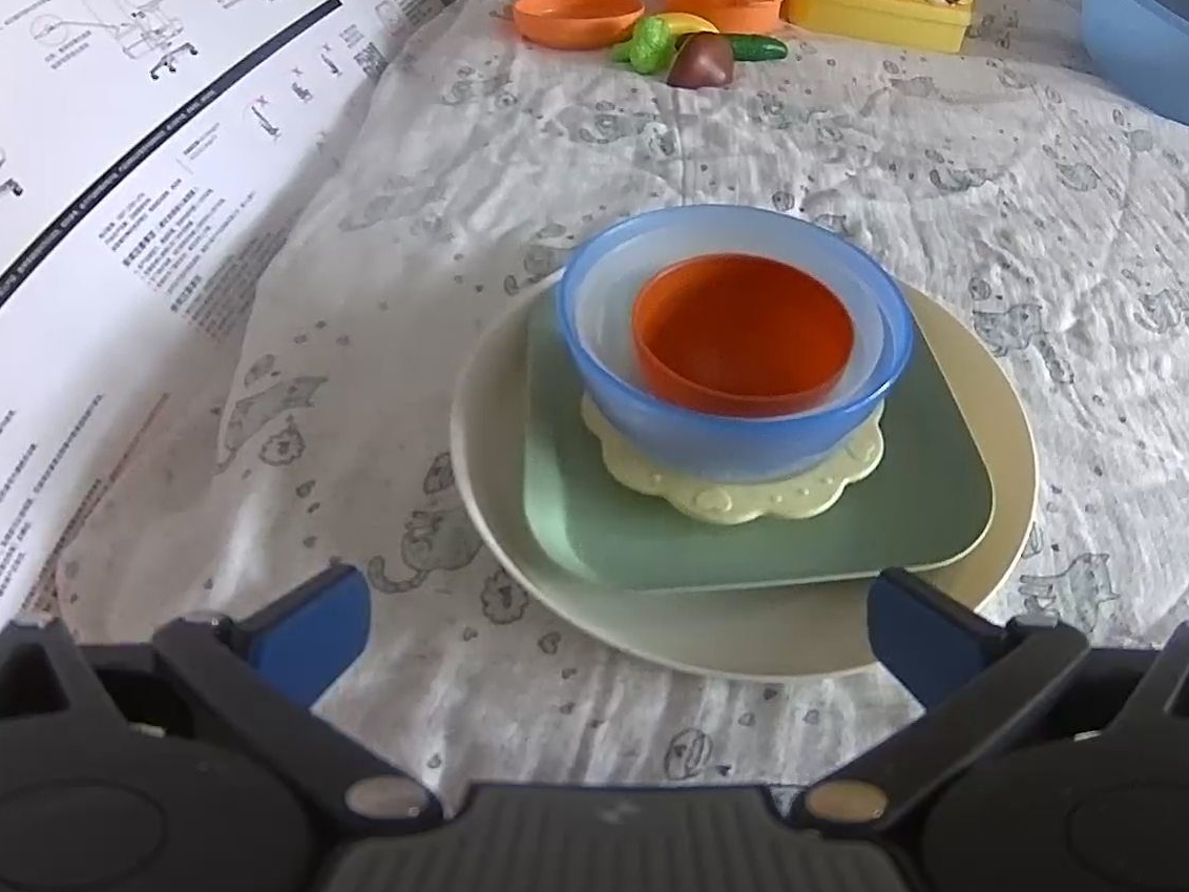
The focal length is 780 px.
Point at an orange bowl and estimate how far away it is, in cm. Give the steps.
Position in the image: (746, 339)
Endpoints: (632, 335), (854, 335)
Size in the image = 854 − 632 = 222 px
True size ≈ 6.6 cm
Depth = focal length × true size ÷ size in the image = 780 × 6.6 ÷ 222 = 23.2 cm
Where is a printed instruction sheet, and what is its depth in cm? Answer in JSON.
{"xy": [28, 76], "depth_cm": 27.4}
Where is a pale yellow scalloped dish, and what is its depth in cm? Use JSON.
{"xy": [713, 493], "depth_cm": 22.1}
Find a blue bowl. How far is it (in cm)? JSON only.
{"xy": [671, 432], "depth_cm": 20.1}
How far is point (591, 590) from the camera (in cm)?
20.3
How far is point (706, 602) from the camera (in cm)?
20.4
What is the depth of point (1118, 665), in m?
0.08
